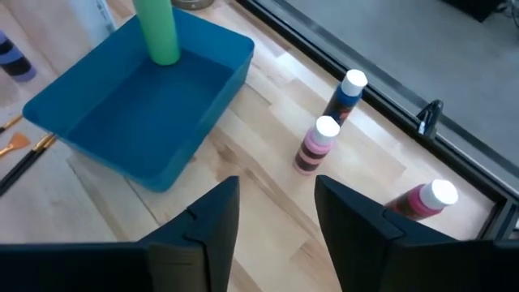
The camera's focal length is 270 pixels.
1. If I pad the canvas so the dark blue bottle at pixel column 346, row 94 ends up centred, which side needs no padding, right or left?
left
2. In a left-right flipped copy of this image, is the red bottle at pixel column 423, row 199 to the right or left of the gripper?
left
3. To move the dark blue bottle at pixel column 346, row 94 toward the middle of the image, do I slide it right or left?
left
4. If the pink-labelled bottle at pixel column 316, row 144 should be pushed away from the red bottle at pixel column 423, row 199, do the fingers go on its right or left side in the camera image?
right
